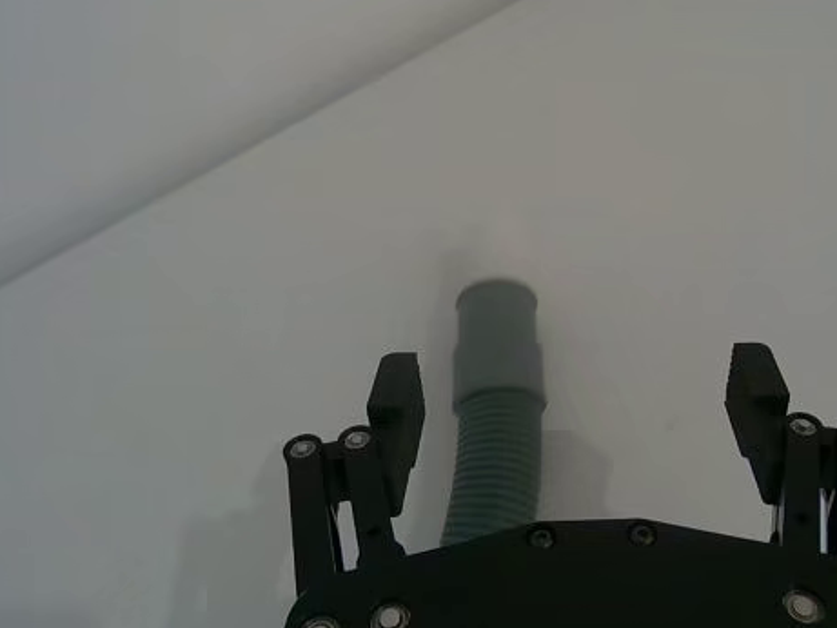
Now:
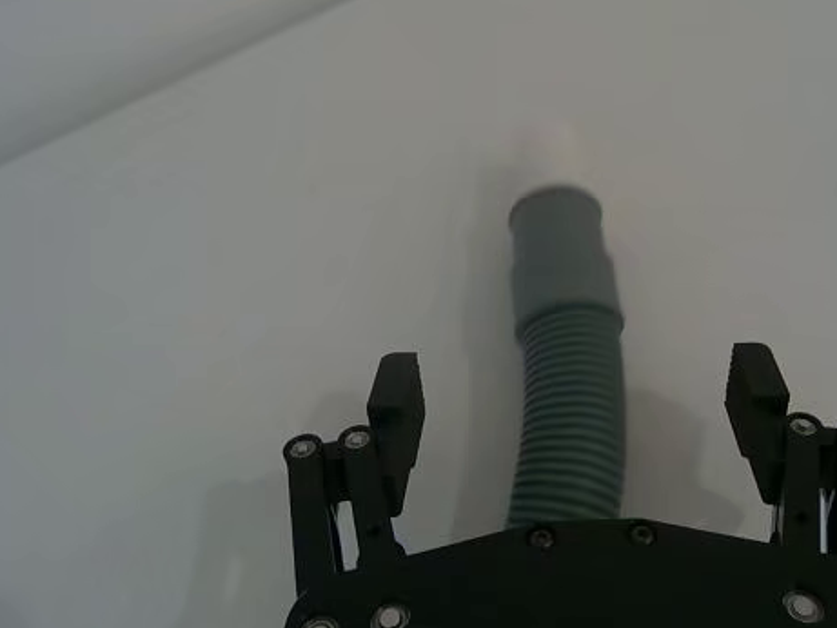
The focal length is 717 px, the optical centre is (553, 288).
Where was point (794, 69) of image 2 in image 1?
[736, 145]
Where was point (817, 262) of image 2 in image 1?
[738, 340]
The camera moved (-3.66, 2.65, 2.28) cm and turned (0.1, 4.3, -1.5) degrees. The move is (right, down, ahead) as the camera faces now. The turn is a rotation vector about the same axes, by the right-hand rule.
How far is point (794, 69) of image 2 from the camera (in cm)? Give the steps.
Match in image 1: (736, 145)
Lens distortion: small
With the camera's turn undone = (736, 145) rotated by (-0.1, -4.3, 1.5) degrees = (683, 153)
Parallax in x = 683 - 794 = -111 px
Pixels from centre = 683 - 553 = 130 px
Depth = (focal length * move right - pixels from centre * move ahead) / parallax = (717 * (-3.66) - 130 * 2.28) / (-111) = (-2624.22 - 296.4) / (-111) = -2920.62 / (-111) = 26.3 cm
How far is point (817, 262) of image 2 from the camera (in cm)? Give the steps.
Match in image 1: (738, 340)
Lens distortion: small
With the camera's turn undone = (738, 340) rotated by (-0.1, -4.3, 1.5) degrees = (680, 344)
Parallax in x = 680 - 817 = -137 px
Pixels from centre = 680 - 553 = 127 px
Depth = (focal length * move right - pixels from centre * move ahead) / parallax = (717 * (-3.66) - 127 * 2.28) / (-137) = (-2624.22 - 289.56) / (-137) = -2913.78 / (-137) = 21.3 cm
